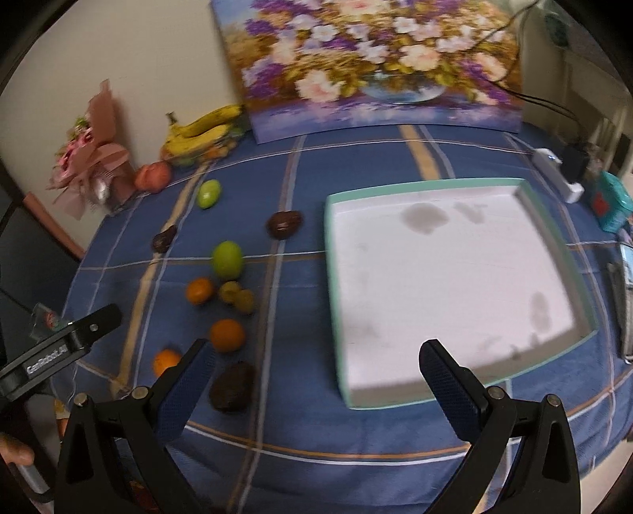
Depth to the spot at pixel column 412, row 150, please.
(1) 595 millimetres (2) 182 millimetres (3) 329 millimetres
(3)
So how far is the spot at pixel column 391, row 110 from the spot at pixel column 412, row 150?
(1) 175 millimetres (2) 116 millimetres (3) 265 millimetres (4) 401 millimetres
(2)
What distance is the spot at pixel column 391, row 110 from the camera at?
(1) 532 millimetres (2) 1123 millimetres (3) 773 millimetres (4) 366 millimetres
(4)
